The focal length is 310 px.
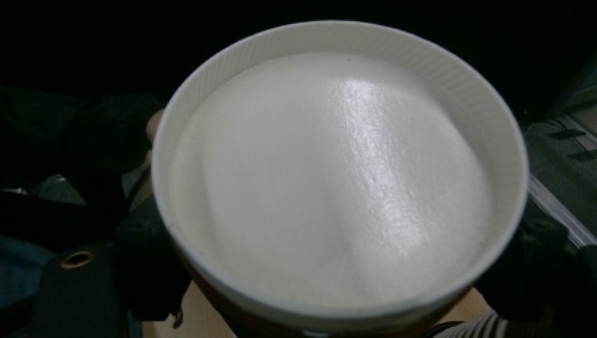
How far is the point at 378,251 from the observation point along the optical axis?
79 millimetres

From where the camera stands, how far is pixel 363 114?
0.347ft

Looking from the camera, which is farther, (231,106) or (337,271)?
(231,106)

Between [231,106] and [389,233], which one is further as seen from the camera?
[231,106]

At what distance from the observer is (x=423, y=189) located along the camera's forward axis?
87mm

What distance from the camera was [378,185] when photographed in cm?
8.9

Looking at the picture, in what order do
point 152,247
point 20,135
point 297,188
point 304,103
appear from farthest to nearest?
point 20,135 > point 304,103 > point 297,188 > point 152,247

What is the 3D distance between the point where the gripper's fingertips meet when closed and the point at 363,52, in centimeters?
5.7

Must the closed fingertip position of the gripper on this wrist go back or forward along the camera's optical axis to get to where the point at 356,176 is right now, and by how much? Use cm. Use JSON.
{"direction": "back", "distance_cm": 2.2}

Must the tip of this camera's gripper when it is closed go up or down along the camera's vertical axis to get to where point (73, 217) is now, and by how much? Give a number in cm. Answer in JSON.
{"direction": "down", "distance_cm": 6.4}

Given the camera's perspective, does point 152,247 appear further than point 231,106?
No

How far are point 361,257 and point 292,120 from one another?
0.166 feet

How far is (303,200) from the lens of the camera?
0.287 ft

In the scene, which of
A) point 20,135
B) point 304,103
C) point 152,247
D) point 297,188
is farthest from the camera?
point 20,135

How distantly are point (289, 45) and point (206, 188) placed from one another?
67mm

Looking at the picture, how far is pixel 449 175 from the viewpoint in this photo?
0.291 ft

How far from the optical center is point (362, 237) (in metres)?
0.081

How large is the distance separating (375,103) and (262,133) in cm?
4.2

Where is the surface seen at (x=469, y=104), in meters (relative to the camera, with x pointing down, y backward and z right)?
(-0.020, -0.095, 0.054)

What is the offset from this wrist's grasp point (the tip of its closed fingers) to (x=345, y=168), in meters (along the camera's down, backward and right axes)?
(-0.007, 0.020, 0.006)

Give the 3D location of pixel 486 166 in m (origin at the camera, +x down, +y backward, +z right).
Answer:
(-0.001, -0.087, 0.054)

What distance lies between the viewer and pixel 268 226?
0.084m

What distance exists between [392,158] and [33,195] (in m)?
0.508

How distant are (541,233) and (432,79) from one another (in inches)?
2.44

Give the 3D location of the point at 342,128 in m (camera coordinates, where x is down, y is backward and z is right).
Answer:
(-0.013, -0.102, 0.015)

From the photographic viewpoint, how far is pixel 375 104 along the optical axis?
10.8 cm

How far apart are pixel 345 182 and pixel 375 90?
42mm
